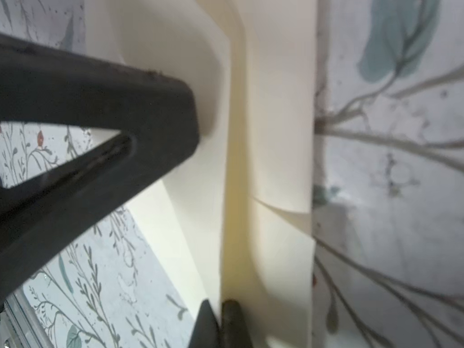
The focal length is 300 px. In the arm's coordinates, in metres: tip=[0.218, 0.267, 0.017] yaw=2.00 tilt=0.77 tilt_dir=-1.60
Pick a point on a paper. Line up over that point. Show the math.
Paper: at (274, 70)
Going straight down, the gripper lands at: (229, 310)
Error right in the picture ≈ 0.017 m
Error up in the picture ≈ 0.070 m
Picture right, in the arm's axes = (cos(yaw), sin(yaw)) = (cos(2.00), sin(2.00)) = (-0.416, 0.909)
Picture up, in the arm's axes = (-sin(yaw), cos(yaw)) = (-0.909, -0.416)
Move = error right × picture right + error up × picture up = 0.017 × (-0.416, 0.909) + 0.070 × (-0.909, -0.416) = (-0.071, -0.014) m
New position = tip + move = (0.218, 0.267) + (-0.071, -0.014) = (0.147, 0.253) m
Length of the move = √((-0.071)² + (-0.014)²) = 0.072 m
Lined up before moving (within 0.02 m)? 0.072 ≥ 0.02, so no
